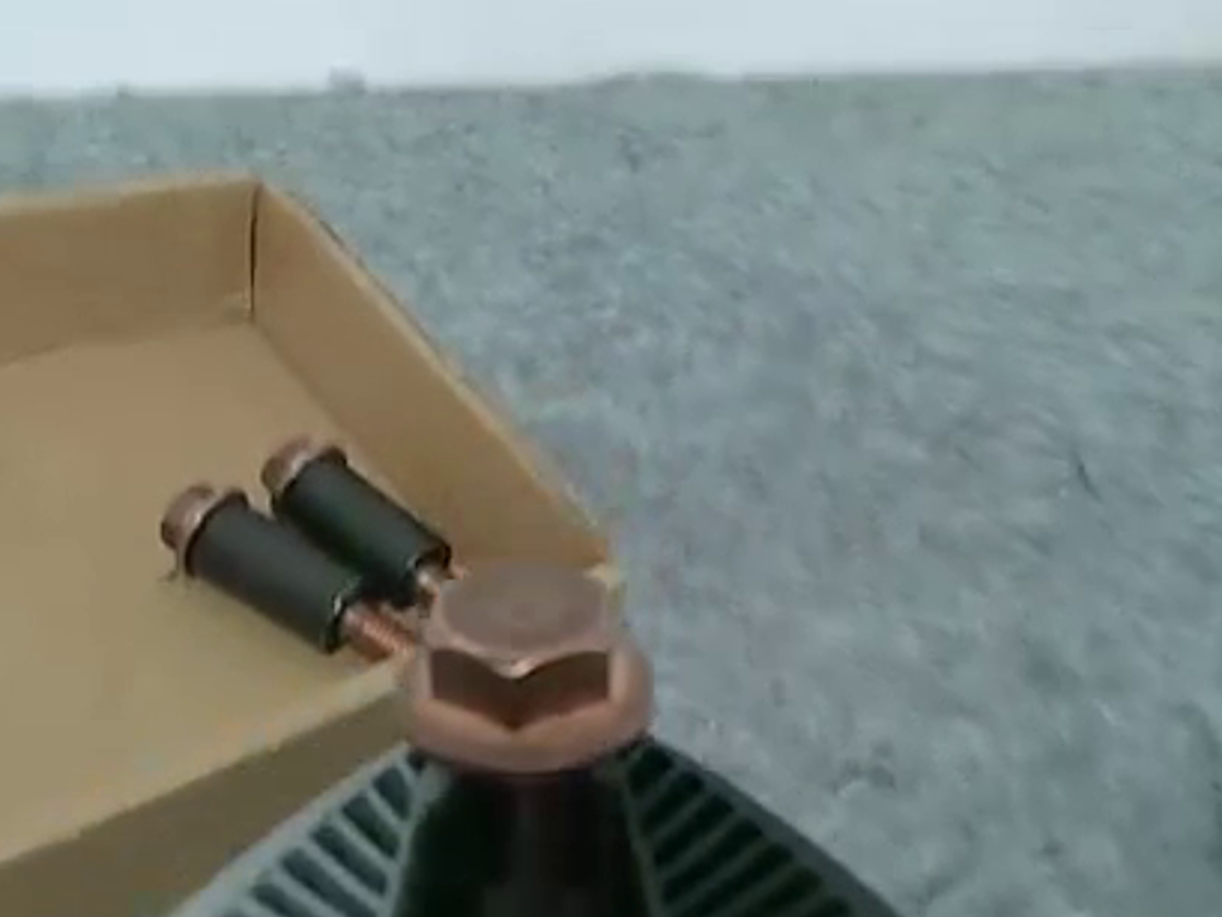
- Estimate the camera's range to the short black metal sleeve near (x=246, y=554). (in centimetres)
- 26.2cm
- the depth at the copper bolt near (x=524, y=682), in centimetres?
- 10.8cm
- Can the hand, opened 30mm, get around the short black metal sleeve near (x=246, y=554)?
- yep
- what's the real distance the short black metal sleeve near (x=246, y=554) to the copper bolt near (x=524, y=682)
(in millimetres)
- 169mm
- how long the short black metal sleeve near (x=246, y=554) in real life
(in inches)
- 1.3in
